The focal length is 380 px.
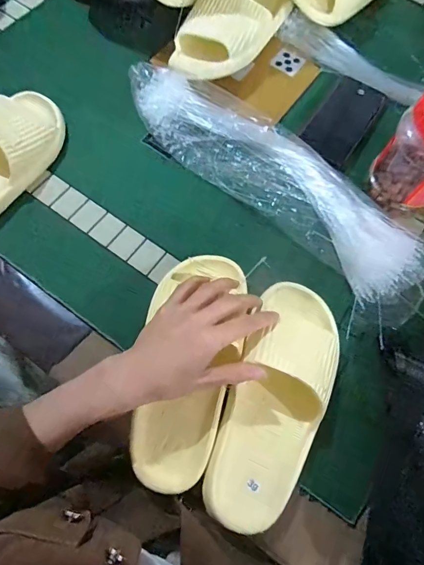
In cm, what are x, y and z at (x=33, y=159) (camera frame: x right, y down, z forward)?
(-22.1, -15.2, 46.8)

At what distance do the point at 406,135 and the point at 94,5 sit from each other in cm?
55.1

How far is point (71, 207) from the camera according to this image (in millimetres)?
475

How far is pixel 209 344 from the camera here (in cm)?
34.2

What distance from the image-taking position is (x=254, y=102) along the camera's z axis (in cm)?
57.2

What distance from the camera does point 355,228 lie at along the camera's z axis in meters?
0.453

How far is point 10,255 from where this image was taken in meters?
0.444

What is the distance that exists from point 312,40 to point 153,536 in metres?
0.689

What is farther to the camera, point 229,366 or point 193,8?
point 193,8

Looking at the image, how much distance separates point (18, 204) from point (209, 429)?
1.156 ft

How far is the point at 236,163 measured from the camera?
511mm

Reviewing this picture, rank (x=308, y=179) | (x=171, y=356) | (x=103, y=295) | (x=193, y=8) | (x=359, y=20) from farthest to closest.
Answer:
(x=359, y=20), (x=193, y=8), (x=308, y=179), (x=103, y=295), (x=171, y=356)

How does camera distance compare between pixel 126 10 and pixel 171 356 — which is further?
pixel 126 10

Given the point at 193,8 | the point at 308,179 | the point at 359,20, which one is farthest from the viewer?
the point at 359,20

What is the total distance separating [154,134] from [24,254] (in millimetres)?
230

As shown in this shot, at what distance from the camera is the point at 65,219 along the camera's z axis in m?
0.465

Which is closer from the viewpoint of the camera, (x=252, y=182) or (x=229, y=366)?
(x=229, y=366)

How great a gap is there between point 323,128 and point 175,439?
46.7 centimetres

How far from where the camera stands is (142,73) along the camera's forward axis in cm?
48.4

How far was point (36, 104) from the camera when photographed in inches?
19.74

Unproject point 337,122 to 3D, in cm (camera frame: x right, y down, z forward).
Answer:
(18.0, -22.9, 56.4)

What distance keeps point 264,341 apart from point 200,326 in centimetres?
6.8

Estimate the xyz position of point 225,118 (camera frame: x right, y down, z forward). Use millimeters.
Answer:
(17, -215, 511)
